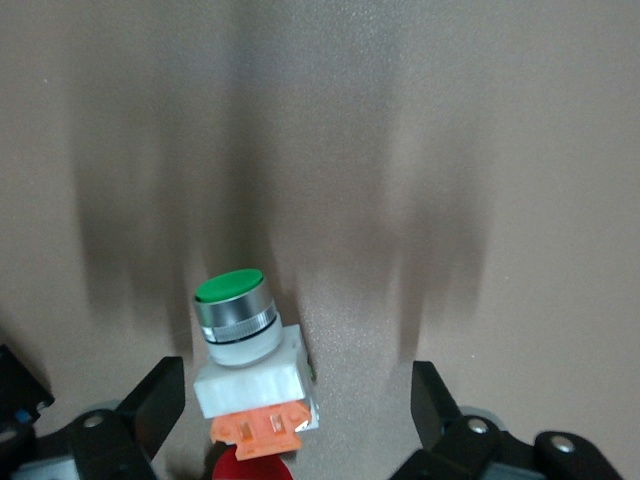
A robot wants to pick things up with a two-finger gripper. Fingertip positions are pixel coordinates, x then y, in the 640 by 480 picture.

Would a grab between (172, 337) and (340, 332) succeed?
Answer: Yes

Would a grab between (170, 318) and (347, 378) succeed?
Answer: Yes

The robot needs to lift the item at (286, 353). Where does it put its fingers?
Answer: [[183, 363], [330, 332]]

